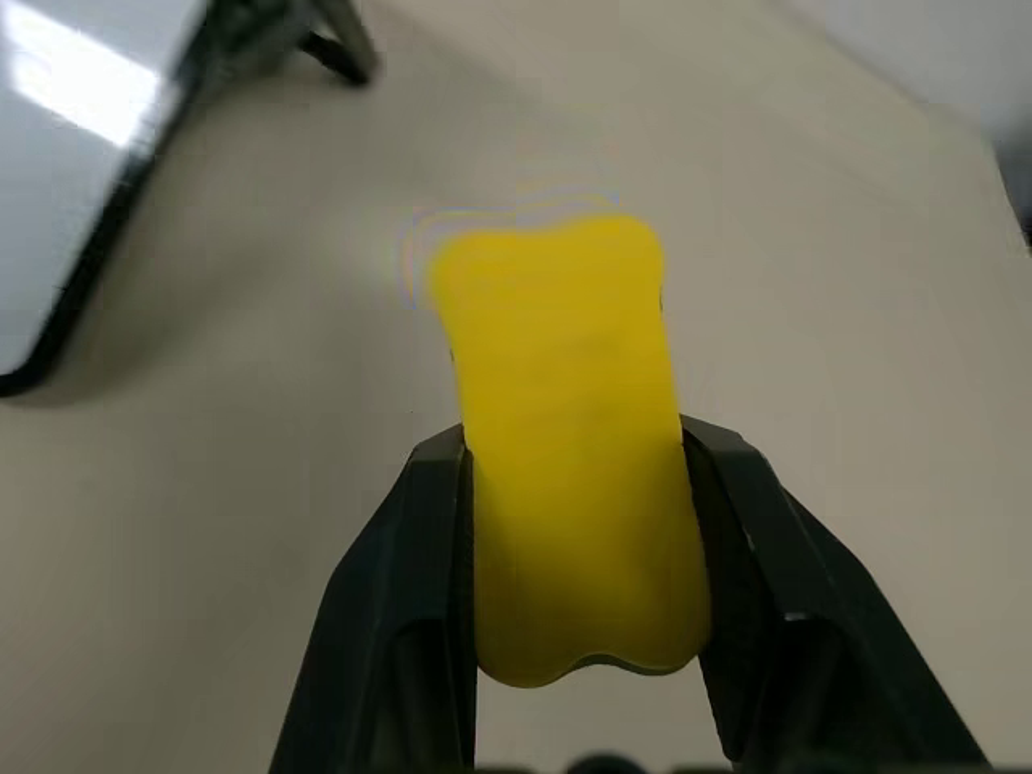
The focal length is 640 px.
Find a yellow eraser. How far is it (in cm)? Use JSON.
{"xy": [589, 568], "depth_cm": 7.9}
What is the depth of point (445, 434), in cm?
9.0
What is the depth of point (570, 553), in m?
0.080
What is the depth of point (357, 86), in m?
0.233
